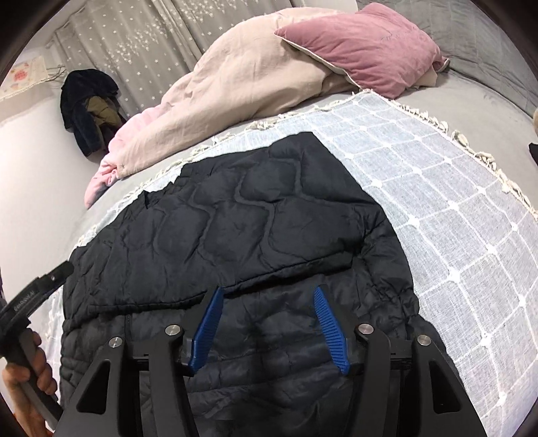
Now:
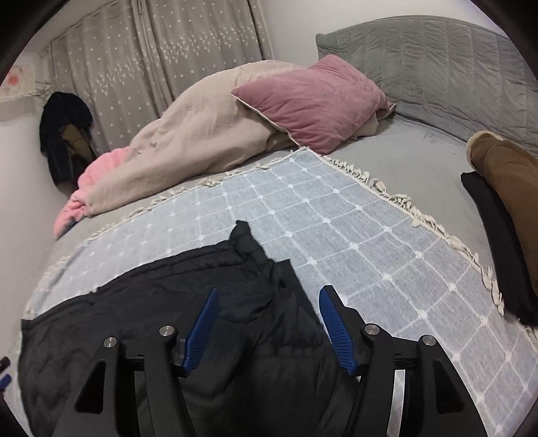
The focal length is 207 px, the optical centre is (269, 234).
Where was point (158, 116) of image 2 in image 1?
[189, 71]
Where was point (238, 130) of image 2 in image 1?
[288, 71]
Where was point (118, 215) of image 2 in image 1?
[153, 172]
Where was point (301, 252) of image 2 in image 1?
[398, 207]
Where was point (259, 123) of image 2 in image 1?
[311, 64]
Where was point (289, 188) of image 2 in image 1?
[362, 130]
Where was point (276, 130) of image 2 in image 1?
[332, 71]
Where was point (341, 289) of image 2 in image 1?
[452, 261]
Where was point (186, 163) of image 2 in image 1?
[230, 107]
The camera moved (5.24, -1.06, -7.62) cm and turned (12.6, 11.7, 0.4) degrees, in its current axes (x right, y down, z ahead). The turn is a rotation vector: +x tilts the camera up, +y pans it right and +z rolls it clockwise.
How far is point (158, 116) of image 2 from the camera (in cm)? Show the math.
Match in image 1: (189, 71)
Lens distortion: too large to triangulate
Depth ≈ 159.5 cm
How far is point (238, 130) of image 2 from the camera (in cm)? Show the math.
Match in image 1: (288, 71)
Lens distortion: too large to triangulate
Depth ≈ 63.4 cm
